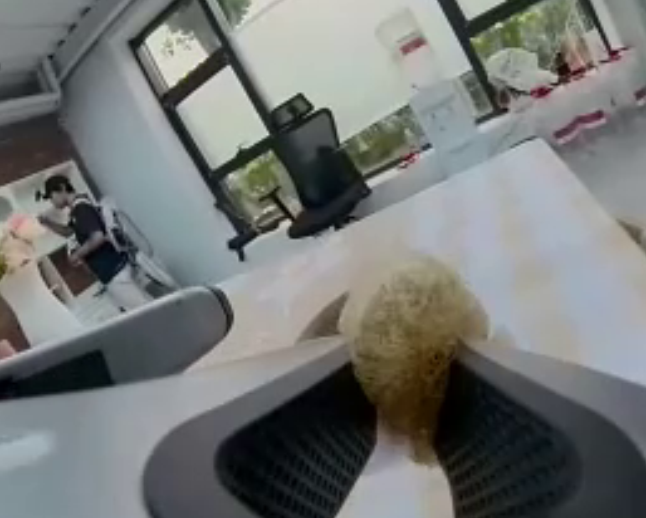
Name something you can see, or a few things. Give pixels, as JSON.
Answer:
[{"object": "scrubber", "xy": [410, 325]}]

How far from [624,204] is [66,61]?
4461 millimetres

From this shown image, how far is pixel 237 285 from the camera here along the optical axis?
730mm

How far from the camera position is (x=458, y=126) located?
6.576 ft

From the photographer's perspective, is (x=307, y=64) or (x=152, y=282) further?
(x=152, y=282)

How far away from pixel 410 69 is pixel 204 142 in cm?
215.9

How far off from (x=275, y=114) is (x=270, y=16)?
84.2 cm

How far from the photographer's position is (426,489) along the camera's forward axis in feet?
0.607

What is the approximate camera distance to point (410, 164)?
229.6 cm

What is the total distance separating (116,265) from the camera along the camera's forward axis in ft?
10.091

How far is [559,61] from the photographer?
76.02 inches

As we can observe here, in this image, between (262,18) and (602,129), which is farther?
(262,18)

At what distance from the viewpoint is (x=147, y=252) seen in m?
3.419

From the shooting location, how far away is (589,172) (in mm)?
1720

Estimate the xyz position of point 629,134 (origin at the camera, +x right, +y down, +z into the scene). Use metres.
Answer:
(1.826, -0.667, 1.711)

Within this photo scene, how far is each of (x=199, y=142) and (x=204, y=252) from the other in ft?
3.365

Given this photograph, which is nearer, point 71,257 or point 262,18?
point 262,18

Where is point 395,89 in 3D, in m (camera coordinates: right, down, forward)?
(0.512, -1.243, 2.564)
